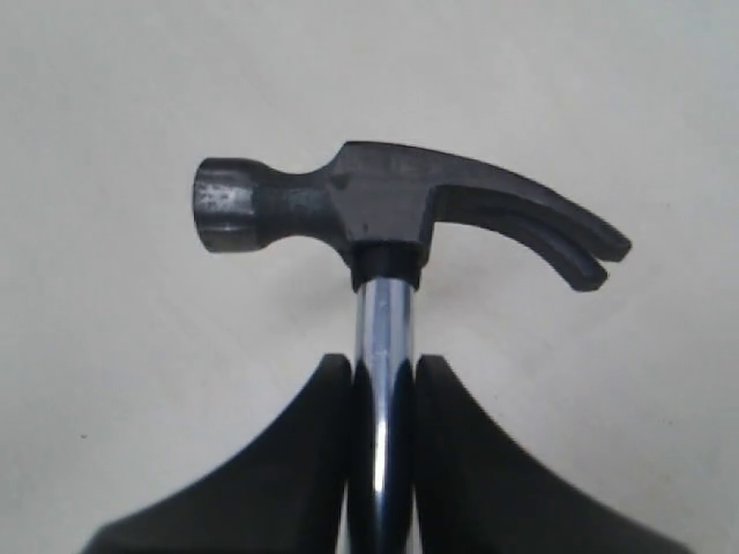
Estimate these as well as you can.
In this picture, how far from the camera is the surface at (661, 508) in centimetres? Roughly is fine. I'd say 17 centimetres.
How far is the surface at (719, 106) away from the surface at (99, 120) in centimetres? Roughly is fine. It comes to 24 centimetres.
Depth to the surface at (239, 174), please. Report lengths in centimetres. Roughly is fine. I'd say 13 centimetres.
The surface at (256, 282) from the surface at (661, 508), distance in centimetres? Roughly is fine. About 15 centimetres.
